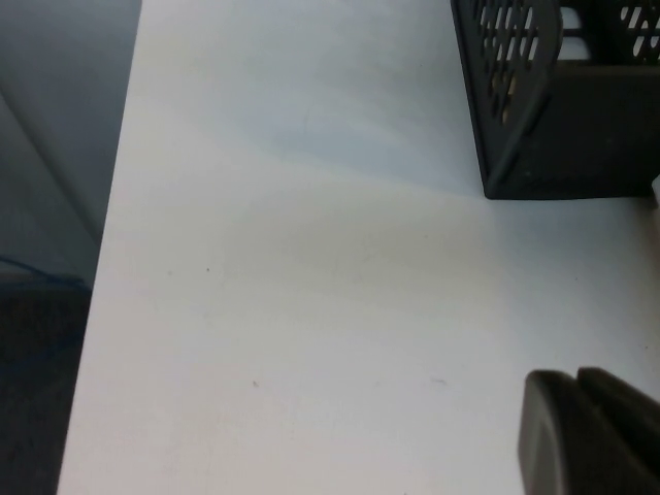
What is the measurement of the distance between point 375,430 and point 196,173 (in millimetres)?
170

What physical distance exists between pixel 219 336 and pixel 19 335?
39.00 inches

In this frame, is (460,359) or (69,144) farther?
(69,144)

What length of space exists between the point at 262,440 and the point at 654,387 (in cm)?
19.1

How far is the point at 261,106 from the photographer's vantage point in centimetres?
37.5

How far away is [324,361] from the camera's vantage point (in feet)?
0.99

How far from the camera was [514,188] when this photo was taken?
336 mm

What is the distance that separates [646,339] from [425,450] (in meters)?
0.13

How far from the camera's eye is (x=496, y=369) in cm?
30.6

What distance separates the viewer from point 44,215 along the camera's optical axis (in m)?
0.77

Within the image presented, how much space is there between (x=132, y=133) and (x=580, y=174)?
0.25 meters

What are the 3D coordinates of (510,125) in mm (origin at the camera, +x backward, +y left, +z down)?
(-305, -90, -64)

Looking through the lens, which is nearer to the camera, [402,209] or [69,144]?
[402,209]

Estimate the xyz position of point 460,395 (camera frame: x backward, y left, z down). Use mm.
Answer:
(-299, -64, 67)

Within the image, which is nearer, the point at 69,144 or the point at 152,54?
the point at 152,54

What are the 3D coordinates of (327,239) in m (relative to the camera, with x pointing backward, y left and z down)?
(-0.335, -0.001, -0.009)

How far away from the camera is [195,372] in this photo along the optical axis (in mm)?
297

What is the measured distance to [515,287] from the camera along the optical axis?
32.8 cm

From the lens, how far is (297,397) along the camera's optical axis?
0.29 metres

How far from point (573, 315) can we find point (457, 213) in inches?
3.16

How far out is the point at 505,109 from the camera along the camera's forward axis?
314 millimetres
